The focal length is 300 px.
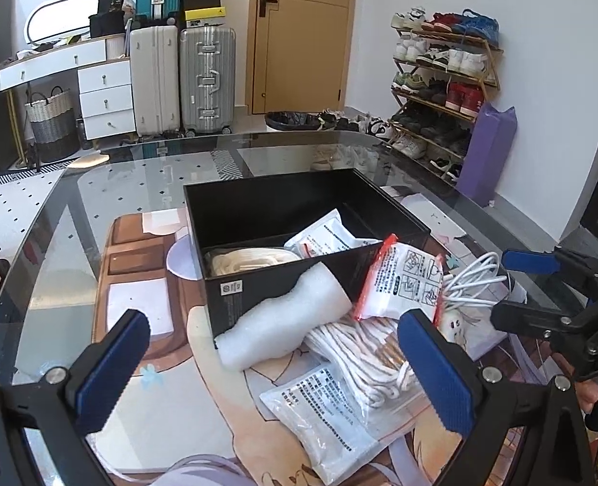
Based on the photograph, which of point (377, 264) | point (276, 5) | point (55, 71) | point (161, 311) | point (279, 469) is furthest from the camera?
point (276, 5)

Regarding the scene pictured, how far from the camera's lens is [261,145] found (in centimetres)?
56.7

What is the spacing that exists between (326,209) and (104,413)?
0.28 metres

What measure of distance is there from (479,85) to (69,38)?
232.6cm

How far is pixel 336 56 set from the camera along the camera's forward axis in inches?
88.83

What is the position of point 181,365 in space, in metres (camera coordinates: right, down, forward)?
(-0.082, 0.089, 0.187)

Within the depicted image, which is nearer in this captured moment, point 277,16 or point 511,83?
point 511,83

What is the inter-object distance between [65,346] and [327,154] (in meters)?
0.53

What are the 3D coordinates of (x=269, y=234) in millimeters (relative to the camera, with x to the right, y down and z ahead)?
(-30, -9, 305)

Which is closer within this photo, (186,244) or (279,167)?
(186,244)

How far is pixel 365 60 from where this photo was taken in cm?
214.9

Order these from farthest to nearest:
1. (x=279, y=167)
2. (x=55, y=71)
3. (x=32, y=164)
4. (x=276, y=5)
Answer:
(x=276, y=5), (x=32, y=164), (x=55, y=71), (x=279, y=167)

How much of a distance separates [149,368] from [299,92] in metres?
2.60

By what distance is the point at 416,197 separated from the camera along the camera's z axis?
43.6 centimetres

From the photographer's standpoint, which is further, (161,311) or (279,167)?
(279,167)

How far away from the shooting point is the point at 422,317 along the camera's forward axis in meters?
0.10

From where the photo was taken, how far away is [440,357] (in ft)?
0.26

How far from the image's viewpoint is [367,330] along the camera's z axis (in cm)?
18.0

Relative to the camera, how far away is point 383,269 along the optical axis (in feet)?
0.61

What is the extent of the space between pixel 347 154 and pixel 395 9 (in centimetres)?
199.5

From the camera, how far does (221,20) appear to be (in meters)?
1.44

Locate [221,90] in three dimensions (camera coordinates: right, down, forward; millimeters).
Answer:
(-472, -949, 1630)

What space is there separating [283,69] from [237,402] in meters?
2.53
